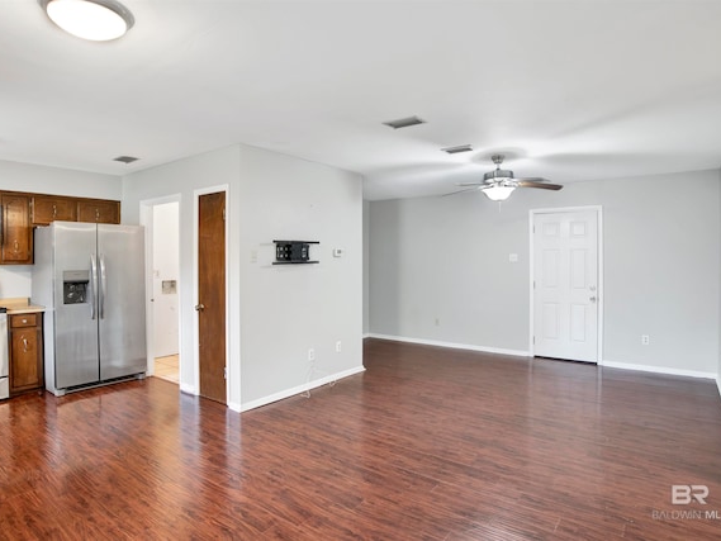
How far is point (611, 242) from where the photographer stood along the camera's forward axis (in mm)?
5964

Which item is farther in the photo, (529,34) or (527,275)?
(527,275)

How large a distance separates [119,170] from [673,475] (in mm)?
6028

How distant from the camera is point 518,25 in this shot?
2.06 m

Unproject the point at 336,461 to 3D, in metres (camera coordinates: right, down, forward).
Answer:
(-0.17, 1.35, 3.16)

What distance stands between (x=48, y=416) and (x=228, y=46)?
12.3 ft

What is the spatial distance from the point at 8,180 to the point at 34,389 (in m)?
2.28

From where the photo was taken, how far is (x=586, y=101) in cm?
304

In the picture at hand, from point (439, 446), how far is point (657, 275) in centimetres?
406

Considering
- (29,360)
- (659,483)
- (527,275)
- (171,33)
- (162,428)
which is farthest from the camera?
(527,275)

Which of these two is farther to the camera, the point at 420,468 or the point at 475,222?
the point at 475,222

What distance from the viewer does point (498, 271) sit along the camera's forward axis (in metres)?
6.81

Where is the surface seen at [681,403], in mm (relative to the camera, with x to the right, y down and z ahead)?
(3163, 1314, 4480)

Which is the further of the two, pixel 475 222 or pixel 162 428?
pixel 475 222

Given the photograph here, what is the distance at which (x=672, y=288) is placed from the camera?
18.4 feet

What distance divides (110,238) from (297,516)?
3.94 meters

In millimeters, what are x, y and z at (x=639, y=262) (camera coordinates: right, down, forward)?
(3564, -97, 5794)

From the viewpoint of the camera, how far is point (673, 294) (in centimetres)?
560

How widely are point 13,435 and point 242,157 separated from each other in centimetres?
300

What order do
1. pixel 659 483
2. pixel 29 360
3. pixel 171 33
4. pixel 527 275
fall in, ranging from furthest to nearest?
pixel 527 275 > pixel 29 360 > pixel 659 483 > pixel 171 33

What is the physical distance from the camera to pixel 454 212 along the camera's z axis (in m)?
7.18

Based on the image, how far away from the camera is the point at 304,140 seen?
3986 mm

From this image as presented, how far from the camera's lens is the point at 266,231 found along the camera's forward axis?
438cm
